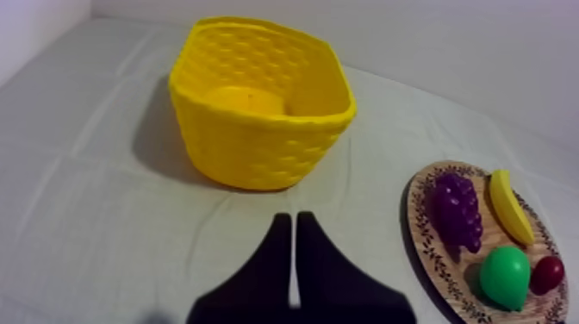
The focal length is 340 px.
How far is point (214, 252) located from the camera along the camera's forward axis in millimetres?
309

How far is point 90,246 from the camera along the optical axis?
0.271m

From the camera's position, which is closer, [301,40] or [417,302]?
[417,302]

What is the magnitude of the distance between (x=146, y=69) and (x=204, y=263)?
36.1 cm

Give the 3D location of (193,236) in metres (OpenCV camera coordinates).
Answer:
(-0.095, 0.071, 0.316)

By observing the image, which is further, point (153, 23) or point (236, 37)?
point (153, 23)

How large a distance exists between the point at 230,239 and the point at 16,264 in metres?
0.223

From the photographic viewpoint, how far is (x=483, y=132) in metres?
0.682

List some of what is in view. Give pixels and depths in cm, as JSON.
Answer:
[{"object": "basket", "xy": [258, 98], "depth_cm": 50.1}]

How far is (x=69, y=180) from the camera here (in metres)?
0.317

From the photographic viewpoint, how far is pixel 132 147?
378 millimetres

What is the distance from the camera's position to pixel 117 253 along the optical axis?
10.87 inches

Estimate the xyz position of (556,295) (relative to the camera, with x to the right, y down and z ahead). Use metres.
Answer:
(0.397, 0.194, 0.348)

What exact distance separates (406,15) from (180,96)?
0.544m

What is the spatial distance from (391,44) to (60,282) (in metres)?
0.709

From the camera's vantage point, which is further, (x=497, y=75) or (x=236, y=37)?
(x=497, y=75)

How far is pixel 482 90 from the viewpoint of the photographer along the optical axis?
2.373 ft

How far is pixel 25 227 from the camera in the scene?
257mm
